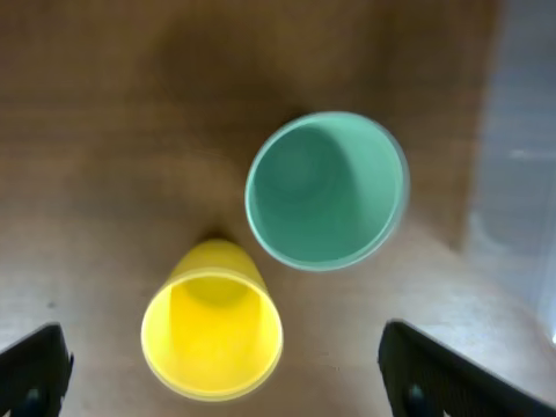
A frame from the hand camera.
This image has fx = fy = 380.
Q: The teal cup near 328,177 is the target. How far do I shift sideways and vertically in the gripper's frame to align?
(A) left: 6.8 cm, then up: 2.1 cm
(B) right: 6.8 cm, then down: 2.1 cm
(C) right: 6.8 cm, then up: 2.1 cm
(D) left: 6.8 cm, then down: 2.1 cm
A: B
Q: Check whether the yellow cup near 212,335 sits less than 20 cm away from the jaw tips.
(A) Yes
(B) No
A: A
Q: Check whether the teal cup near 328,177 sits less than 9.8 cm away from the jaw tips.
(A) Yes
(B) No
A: B
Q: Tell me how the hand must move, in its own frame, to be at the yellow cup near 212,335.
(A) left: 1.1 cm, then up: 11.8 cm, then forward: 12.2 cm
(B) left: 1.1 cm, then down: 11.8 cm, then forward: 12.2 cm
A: B
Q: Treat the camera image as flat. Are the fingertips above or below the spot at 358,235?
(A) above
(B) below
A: B
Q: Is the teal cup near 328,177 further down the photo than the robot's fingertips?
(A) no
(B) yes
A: A
